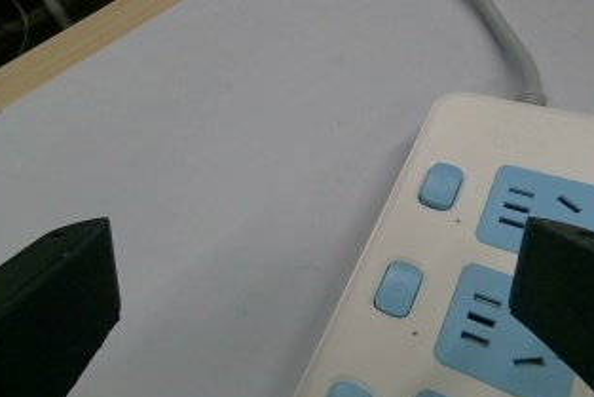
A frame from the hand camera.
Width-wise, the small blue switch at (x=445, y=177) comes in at 0.012 m.
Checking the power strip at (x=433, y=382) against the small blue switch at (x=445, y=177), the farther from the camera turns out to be the small blue switch.
